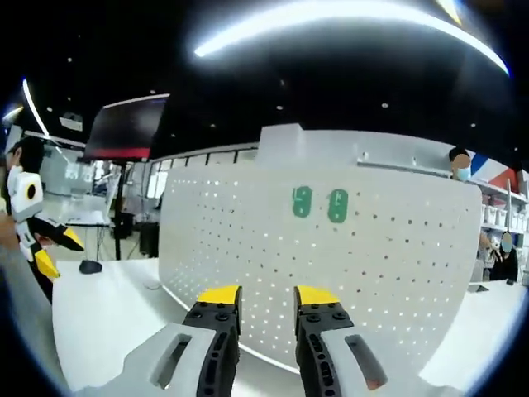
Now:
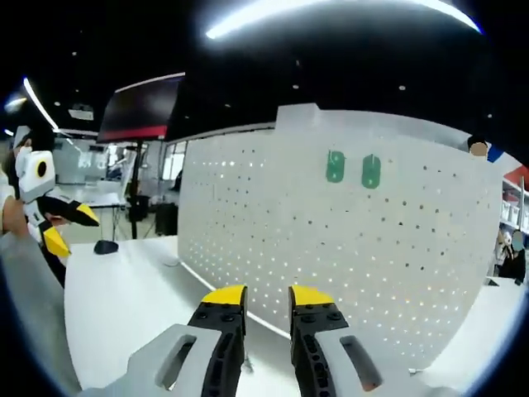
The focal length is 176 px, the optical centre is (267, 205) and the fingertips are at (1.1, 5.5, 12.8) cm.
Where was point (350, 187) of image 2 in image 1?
[318, 221]
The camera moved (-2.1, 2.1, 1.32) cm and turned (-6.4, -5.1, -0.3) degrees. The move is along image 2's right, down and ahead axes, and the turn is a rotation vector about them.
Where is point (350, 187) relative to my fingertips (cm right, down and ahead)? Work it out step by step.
Match in image 1: (318, 221)
Lens distortion: too large to triangulate
Depth by eye ≈ 21.7 cm
Right of the camera ≈ 11.2 cm
Down from the camera ≈ -2.4 cm
From the fingertips = (right, down, depth) - fingertips = (11.2, -2.4, 21.7) - (1.1, 5.5, 12.8) = (10.1, -7.9, 8.9) cm
Between the fingers? no
